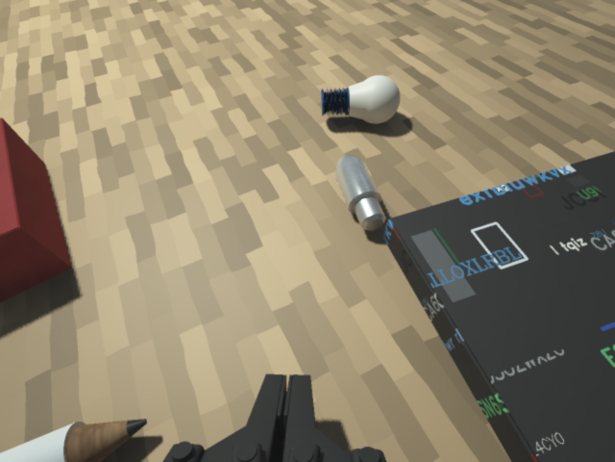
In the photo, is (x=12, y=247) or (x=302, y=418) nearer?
(x=302, y=418)

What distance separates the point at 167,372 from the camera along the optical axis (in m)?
0.127

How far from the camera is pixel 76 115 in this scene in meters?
0.231

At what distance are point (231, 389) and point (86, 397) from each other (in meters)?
0.055

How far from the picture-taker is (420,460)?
0.107 m

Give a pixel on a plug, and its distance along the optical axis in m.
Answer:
(359,192), 0.155 m

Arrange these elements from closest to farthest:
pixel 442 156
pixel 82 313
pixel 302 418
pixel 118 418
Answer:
pixel 302 418 < pixel 118 418 < pixel 82 313 < pixel 442 156

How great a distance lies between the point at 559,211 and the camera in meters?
0.146

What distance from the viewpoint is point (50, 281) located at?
15.3 centimetres

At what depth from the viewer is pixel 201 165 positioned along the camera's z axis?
0.196 metres

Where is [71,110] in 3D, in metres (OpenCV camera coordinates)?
(-0.172, -0.088, 0.235)

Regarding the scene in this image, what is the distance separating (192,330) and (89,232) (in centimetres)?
8.4

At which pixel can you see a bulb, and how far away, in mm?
(363, 100), 194 mm

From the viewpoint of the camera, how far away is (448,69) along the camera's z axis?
0.247m

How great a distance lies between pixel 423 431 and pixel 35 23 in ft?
1.563

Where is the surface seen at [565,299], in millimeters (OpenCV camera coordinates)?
(98, 26, 122)

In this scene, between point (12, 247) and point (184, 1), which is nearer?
point (12, 247)

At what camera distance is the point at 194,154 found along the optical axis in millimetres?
201

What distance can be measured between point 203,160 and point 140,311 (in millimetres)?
97
